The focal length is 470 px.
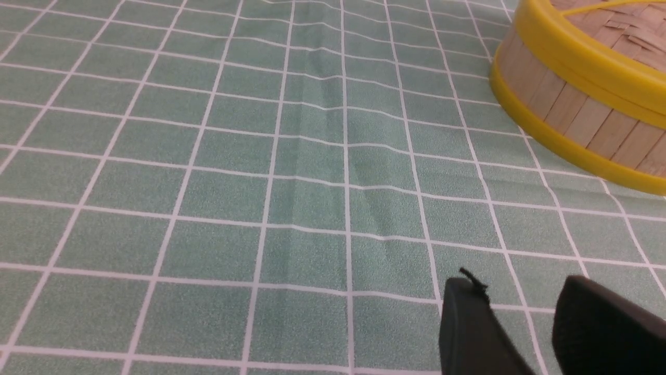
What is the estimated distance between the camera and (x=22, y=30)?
1.135ft

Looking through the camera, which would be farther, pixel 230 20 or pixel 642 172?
pixel 230 20

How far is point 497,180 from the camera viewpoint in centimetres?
32.4

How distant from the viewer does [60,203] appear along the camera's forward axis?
0.246m

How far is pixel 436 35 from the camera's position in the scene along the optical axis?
1.510ft

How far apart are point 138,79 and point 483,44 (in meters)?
0.322

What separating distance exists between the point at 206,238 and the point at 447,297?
0.541 ft

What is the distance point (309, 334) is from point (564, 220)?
7.47 inches

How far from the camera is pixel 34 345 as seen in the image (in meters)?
0.194

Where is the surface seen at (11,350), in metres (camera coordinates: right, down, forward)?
(-0.132, 0.064, 0.192)

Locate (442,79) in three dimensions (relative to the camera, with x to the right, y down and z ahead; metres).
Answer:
(0.091, -0.098, 0.406)

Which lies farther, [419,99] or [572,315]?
[419,99]

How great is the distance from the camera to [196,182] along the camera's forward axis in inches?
10.75

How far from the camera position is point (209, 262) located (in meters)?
0.237

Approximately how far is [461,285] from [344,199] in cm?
17.9

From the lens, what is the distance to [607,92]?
31.4 centimetres

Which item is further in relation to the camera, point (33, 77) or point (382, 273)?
point (33, 77)

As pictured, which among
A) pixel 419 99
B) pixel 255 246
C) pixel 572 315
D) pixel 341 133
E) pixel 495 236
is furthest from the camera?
pixel 419 99

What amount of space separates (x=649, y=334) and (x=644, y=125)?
275 millimetres

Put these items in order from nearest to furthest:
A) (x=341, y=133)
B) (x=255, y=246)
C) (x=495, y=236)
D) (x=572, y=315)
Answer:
1. (x=572, y=315)
2. (x=255, y=246)
3. (x=495, y=236)
4. (x=341, y=133)

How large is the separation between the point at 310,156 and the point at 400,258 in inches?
3.63

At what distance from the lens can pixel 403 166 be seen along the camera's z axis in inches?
12.41

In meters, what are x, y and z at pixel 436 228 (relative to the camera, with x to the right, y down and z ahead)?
(0.060, 0.021, 0.281)
